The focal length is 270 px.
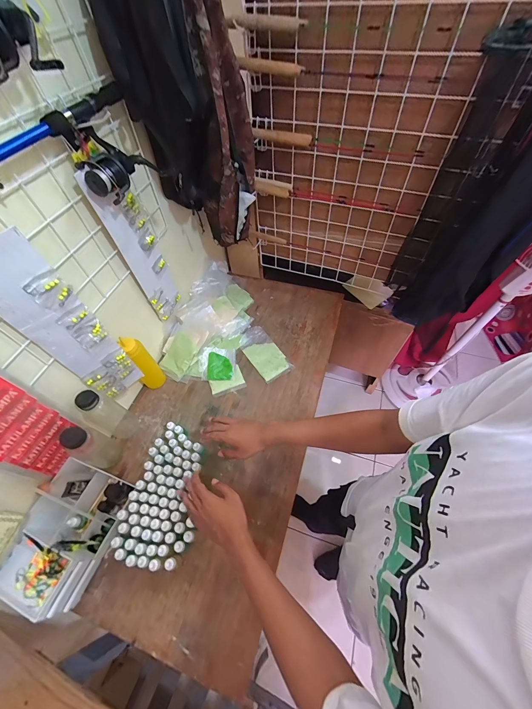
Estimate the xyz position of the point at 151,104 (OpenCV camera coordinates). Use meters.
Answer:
(-0.202, -0.441, 0.479)

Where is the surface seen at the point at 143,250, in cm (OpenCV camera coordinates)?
(-28.3, -24.1, 62.6)

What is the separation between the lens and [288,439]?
51.3 cm

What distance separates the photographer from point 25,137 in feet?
1.24

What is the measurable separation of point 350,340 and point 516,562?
1.07 metres

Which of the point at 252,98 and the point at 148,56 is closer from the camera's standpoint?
the point at 148,56

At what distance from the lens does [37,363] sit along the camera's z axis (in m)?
0.48

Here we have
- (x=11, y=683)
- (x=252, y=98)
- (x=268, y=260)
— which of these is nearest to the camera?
(x=11, y=683)

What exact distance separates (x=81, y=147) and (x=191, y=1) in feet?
1.00

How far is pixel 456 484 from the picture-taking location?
0.775ft

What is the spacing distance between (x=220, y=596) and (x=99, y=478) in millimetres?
357

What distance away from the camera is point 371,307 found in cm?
103.8

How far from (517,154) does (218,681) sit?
1.09 metres

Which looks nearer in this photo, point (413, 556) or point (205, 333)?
point (413, 556)

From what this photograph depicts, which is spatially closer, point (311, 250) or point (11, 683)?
point (11, 683)

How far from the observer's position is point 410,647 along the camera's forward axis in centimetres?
20.9

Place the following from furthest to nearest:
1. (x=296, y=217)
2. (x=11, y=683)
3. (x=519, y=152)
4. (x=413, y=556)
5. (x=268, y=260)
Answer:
(x=268, y=260), (x=296, y=217), (x=519, y=152), (x=11, y=683), (x=413, y=556)

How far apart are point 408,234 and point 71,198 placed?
0.79 metres

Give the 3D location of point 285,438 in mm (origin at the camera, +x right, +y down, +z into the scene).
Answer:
(37, 158, 515)

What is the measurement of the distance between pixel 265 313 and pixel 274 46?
0.61 m

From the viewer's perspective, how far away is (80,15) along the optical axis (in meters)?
0.42

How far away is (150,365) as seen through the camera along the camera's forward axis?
2.365ft

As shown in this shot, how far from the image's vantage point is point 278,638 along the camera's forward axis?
34.6 cm
